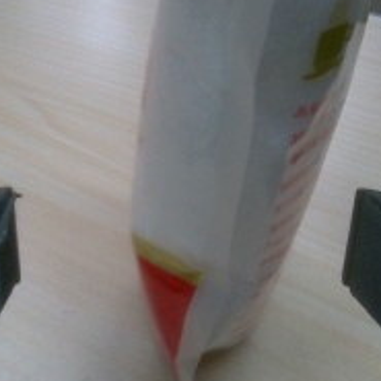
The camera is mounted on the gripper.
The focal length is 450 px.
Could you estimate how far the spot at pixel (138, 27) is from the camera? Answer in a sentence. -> The z-distance from the camera to the spot at pixel (138, 27) is 0.383 m.
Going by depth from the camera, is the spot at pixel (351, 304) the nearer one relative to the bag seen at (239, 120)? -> No
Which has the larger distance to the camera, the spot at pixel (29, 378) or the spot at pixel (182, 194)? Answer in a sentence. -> Ranking the spot at pixel (29, 378) and the spot at pixel (182, 194) by depth, the farther comes out as the spot at pixel (29, 378).
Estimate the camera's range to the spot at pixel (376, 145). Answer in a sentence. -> From the viewpoint of this photo, the spot at pixel (376, 145) is 0.290 m away.
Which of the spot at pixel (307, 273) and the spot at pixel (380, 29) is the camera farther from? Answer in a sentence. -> Between the spot at pixel (307, 273) and the spot at pixel (380, 29), the more distant from the lens is the spot at pixel (380, 29).
